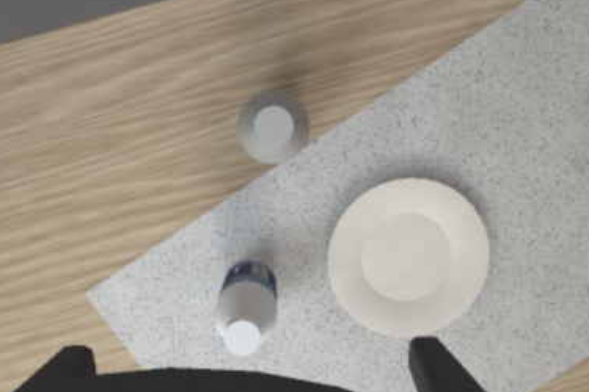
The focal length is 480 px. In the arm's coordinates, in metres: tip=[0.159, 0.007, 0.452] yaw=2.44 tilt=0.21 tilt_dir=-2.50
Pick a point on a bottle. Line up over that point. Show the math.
Bottle: pixel (274, 127)
Where the gripper would land: (268, 177)
Gap right in the image ≈ 0.007 m
Gap up in the image ≈ 0.050 m
Image right, in the arm's axes = (cos(yaw), sin(yaw)) = (cos(2.44), sin(2.44)) = (-0.764, 0.645)
Image up, in the arm's axes = (-sin(yaw), cos(yaw)) = (-0.645, -0.764)
Move = gap right × image right + gap up × image up = 0.007 × (-0.764, 0.645) + 0.050 × (-0.645, -0.764) = (-0.038, -0.034) m
Target = tip + move = (0.159, 0.007) + (-0.038, -0.034) = (0.121, -0.027) m
Length of the move = √((-0.038)² + (-0.034)²) = 0.051 m
Already lined up (within 0.02 m)? 0.051 ≥ 0.02, so no
